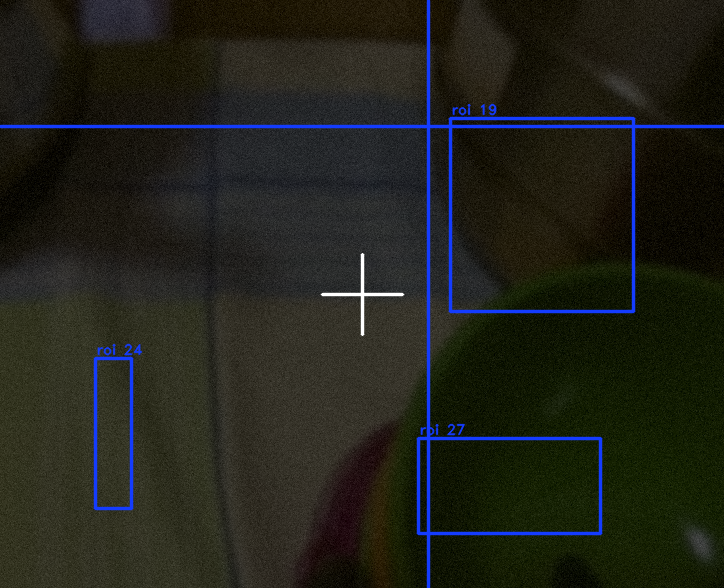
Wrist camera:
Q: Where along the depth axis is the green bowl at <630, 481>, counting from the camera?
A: 0.196 m
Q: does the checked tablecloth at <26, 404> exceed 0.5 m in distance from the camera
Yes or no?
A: No
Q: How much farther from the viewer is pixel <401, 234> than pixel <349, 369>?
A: 0.049 m
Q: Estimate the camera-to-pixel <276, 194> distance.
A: 0.363 m
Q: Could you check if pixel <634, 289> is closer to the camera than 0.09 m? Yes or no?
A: No
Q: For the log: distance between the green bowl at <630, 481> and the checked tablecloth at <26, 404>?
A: 0.237 m
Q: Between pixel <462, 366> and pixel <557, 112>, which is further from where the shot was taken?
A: Pixel <557, 112>
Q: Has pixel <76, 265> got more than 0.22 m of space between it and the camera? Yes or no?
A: Yes
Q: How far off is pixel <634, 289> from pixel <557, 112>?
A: 0.094 m
